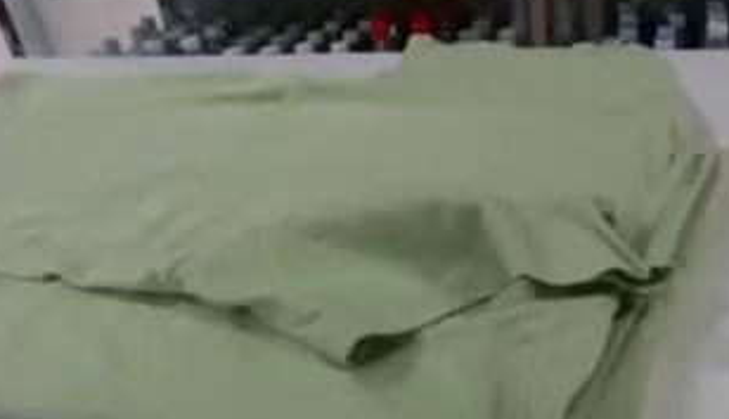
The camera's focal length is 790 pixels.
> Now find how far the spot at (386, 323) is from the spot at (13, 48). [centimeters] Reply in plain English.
The spot at (13, 48) and the spot at (386, 323) sit about 145.3cm from each other.
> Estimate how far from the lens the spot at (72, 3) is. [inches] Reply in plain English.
From the viewpoint of this photo, the spot at (72, 3) is 92.0in away.
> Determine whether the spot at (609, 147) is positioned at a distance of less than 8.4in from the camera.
No
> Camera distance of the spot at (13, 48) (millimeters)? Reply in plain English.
Along the camera's viewing axis, the spot at (13, 48) is 1593mm out.
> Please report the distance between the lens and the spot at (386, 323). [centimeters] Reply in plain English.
In camera coordinates, the spot at (386, 323) has a depth of 32.0cm.
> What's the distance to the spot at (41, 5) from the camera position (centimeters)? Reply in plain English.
In this image, the depth of the spot at (41, 5) is roughly 240.1cm.
